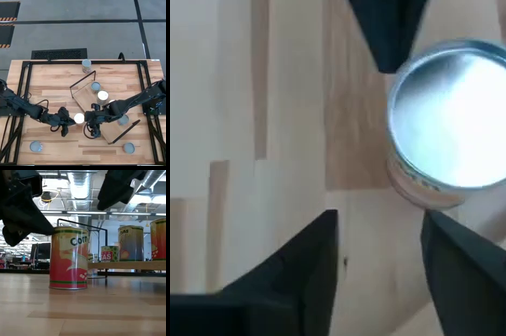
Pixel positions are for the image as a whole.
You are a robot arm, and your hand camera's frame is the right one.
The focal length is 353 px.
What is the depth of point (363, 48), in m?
0.27
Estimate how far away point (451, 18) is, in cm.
26.5
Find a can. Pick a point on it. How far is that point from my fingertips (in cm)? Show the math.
Where the fingertips would meet: at (380, 226), depth ≈ 10.9 cm
Can: at (464, 116), depth ≈ 14.6 cm
Ahead = object depth - fingertip depth = 14.6 - 10.9 = 3.7 cm
Right of the fingertips ≈ 3.8 cm
Down from the fingertips ≈ -4.0 cm
Total distance = sqrt(ahead^2 + right^2 + down^2) = sqrt(3.7^2 + 3.8^2 + (-4.0)^2) = 6.6 cm
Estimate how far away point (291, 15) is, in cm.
28.2
